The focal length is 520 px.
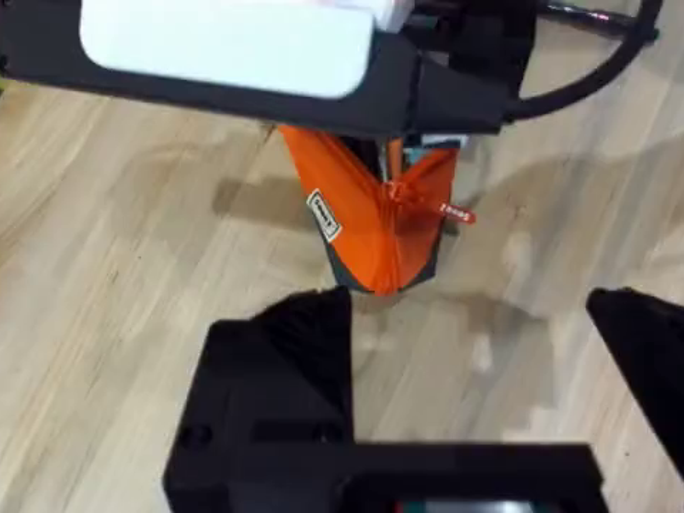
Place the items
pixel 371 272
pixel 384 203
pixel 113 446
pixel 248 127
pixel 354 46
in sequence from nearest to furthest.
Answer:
1. pixel 354 46
2. pixel 384 203
3. pixel 371 272
4. pixel 113 446
5. pixel 248 127

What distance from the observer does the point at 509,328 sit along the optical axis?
397mm

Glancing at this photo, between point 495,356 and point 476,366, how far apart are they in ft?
0.053

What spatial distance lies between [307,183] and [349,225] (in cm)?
5.7

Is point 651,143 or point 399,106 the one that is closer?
point 399,106

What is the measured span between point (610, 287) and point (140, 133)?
40.1 cm

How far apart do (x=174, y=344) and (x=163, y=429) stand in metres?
0.064

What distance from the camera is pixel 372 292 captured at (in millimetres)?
405

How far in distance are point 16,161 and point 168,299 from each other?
17.9cm

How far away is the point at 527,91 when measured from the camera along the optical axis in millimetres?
433

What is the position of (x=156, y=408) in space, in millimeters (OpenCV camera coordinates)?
(-142, 116, 398)

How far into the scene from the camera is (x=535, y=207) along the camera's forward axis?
41.4 cm

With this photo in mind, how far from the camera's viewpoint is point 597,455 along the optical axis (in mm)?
377

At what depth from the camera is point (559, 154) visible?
42.1 cm

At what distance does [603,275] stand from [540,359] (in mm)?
83

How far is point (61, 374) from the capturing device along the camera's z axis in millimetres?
407

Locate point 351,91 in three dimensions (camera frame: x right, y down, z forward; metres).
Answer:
(0.003, -0.044, 0.139)

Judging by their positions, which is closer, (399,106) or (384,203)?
(399,106)

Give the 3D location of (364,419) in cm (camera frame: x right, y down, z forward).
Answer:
(1.7, 12.3, 38.9)

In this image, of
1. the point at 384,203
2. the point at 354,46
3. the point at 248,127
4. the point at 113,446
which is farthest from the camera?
the point at 248,127

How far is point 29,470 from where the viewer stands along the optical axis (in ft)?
1.294

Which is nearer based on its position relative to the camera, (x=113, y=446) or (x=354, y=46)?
(x=354, y=46)

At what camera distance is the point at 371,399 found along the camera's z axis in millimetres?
391
